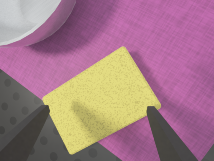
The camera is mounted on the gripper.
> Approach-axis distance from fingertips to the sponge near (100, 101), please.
Approximately 0.017 m
